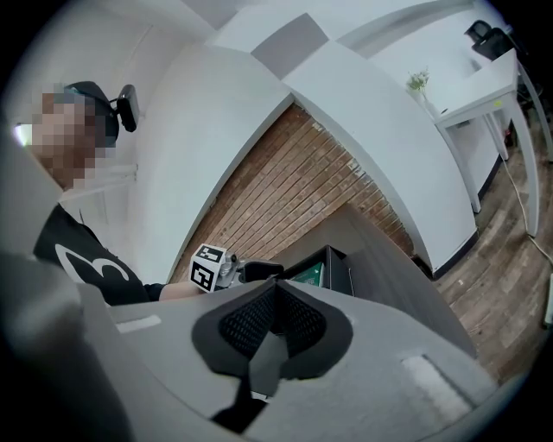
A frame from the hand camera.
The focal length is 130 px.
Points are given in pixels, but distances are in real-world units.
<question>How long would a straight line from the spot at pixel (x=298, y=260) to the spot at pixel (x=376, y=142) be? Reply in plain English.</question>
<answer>Looks like 0.65 m.</answer>
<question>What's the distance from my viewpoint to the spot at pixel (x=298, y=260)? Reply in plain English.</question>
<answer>It's roughly 0.59 m from the lens.</answer>
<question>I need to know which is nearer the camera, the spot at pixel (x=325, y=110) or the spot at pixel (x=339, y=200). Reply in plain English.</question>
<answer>The spot at pixel (x=325, y=110), by the look of it.</answer>
